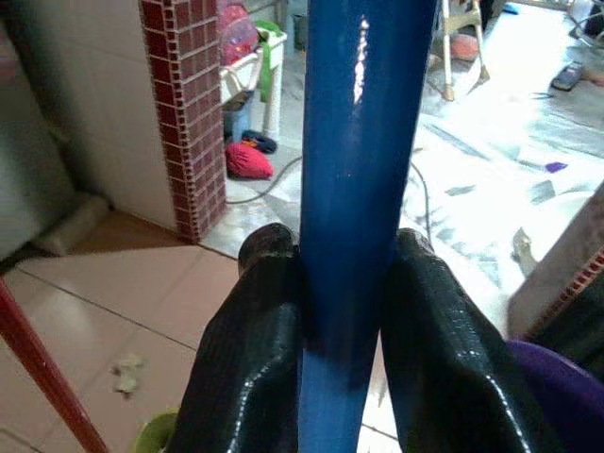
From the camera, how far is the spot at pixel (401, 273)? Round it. Depth: 8 cm.
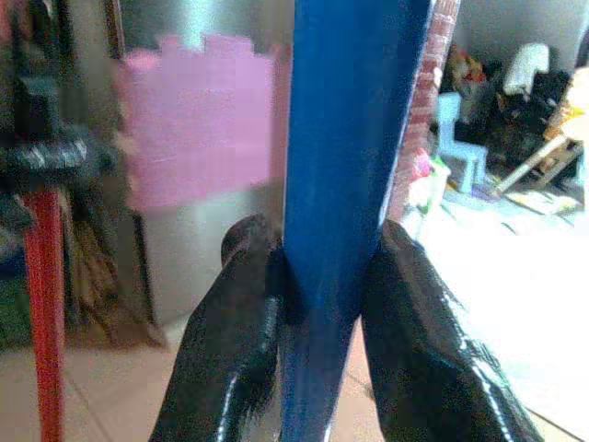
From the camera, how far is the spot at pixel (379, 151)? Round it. Depth: 6 cm.
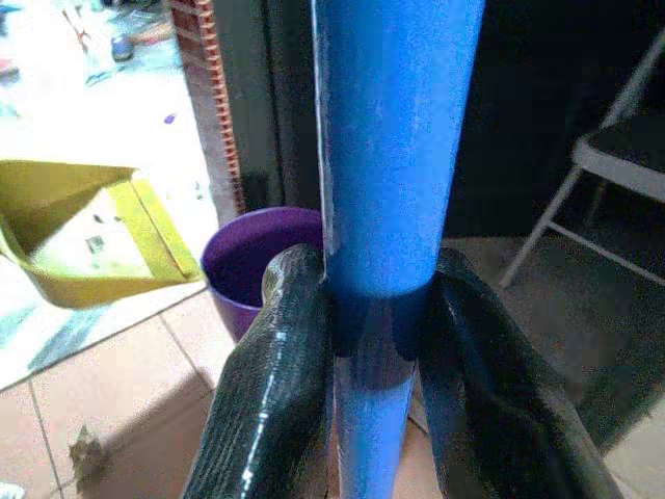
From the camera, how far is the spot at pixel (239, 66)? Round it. Depth: 90 cm.
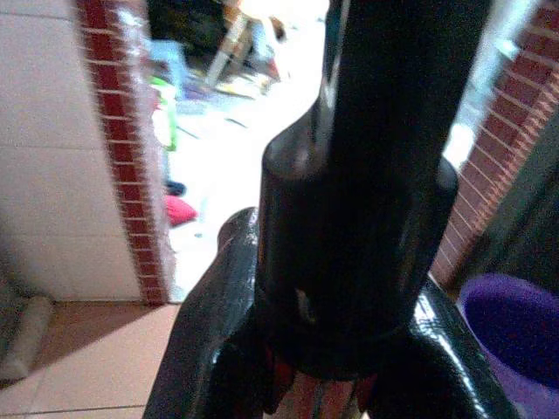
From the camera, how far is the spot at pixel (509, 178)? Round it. Depth: 91 cm.
